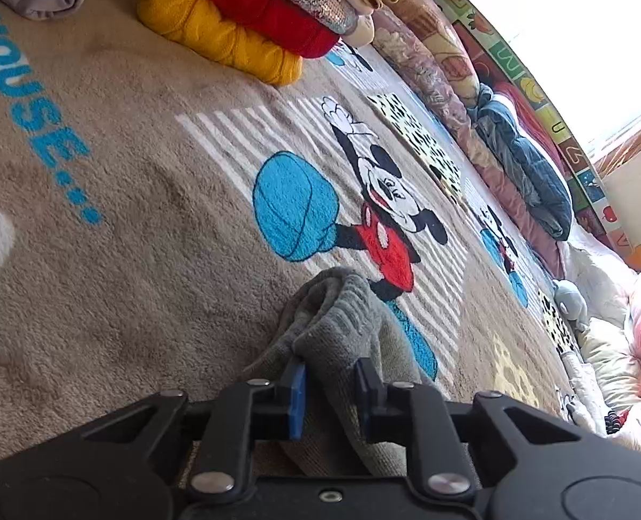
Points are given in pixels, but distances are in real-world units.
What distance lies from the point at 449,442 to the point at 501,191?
1301 millimetres

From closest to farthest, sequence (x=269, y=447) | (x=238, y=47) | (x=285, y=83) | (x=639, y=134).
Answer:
(x=269, y=447)
(x=238, y=47)
(x=285, y=83)
(x=639, y=134)

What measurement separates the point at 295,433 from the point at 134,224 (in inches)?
5.32

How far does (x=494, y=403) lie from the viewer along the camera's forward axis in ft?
0.28

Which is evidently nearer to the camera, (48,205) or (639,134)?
(48,205)

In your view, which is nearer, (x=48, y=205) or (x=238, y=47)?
(x=48, y=205)

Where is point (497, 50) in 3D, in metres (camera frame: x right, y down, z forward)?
(0.744, -0.905, 1.412)

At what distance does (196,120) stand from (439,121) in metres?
1.07

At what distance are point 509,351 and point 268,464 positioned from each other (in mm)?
438

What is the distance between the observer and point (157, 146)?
0.22 meters

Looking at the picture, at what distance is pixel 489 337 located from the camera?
1.512 ft

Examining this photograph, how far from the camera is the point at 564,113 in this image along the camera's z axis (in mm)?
1545

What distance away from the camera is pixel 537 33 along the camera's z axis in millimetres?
1418

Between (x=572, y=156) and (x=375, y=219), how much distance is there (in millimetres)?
1606

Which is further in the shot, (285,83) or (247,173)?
(285,83)

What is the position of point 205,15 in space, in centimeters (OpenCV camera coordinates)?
(-10.4, -22.0, 29.9)

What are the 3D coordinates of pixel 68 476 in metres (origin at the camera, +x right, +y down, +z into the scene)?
(-0.045, 0.038, 0.052)

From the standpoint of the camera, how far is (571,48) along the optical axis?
139.0 cm

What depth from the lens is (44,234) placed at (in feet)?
0.47

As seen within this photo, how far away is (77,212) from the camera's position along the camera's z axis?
160 mm

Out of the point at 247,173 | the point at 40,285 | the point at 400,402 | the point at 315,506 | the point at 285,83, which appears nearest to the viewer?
the point at 315,506

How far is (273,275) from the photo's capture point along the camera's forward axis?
236 mm

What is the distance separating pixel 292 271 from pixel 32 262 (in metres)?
0.16
